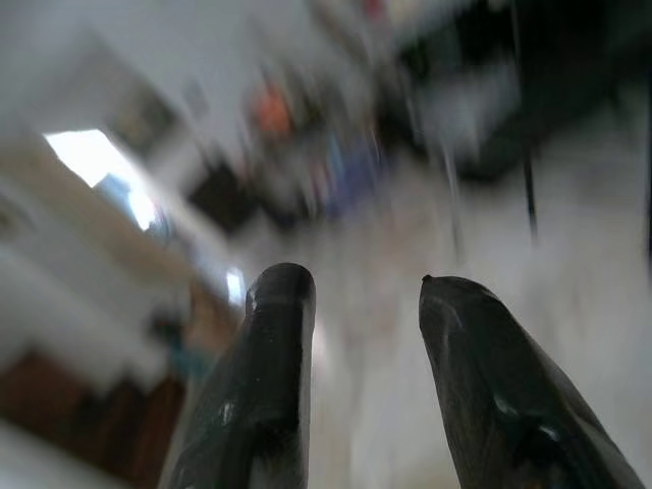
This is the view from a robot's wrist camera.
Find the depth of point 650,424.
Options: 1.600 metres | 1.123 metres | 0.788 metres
0.788 metres
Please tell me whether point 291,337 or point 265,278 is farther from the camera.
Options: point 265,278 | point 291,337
point 265,278
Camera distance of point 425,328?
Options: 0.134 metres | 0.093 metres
0.093 metres
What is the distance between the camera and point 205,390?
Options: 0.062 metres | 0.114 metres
0.062 metres
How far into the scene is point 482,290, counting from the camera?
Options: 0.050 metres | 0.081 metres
0.081 metres
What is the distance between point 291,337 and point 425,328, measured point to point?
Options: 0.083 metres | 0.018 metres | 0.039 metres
0.039 metres
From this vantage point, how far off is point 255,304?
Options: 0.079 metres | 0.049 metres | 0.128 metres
0.079 metres
